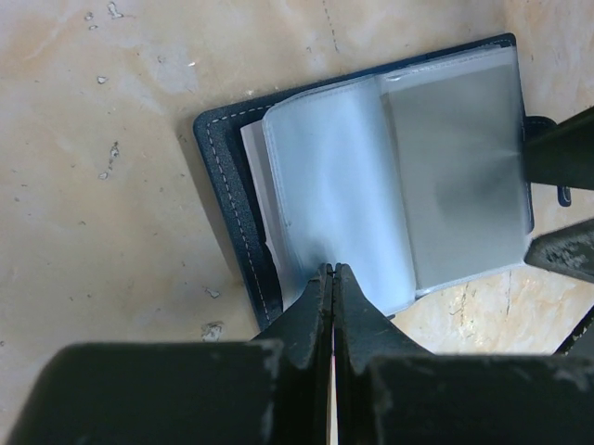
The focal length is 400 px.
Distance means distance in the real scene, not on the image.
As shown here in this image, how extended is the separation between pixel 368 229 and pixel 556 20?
6.57 inches

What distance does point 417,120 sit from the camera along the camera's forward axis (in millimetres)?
155

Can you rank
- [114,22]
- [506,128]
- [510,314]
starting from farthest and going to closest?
1. [510,314]
2. [506,128]
3. [114,22]

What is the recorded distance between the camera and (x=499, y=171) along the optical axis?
0.549ft

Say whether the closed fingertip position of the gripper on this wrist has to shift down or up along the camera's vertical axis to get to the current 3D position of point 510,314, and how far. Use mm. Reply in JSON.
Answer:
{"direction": "down", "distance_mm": 34}

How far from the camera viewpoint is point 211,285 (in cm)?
13.7

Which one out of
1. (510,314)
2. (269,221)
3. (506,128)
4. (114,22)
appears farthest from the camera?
(510,314)

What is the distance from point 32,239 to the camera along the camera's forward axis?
113 millimetres

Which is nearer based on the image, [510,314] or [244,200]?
[244,200]

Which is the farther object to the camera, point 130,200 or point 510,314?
point 510,314

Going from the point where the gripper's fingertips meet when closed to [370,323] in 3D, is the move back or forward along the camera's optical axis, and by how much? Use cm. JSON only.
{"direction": "back", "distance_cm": 5.9}

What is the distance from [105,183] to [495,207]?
0.15 meters

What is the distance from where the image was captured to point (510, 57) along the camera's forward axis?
160mm

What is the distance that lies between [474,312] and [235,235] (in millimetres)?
142

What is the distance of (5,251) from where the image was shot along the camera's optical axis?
4.35 inches

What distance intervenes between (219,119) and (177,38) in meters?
0.03

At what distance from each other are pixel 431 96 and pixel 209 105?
8.6cm

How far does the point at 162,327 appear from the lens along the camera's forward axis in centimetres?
13.2

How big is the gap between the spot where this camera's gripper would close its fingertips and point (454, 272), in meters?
0.06

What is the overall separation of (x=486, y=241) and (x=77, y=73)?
16.4cm

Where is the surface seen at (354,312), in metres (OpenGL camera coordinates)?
(0.014, -0.022, -0.096)

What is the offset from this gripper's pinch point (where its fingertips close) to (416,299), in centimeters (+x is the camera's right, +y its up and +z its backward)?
(4.0, -1.6, -2.8)

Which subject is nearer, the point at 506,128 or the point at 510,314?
the point at 506,128

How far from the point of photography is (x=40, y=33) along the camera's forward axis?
0.11 metres

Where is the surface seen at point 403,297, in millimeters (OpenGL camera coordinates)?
(45, -32, -168)

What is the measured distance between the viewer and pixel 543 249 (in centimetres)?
12.4

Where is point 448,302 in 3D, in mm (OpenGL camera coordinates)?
(76, -40, -195)
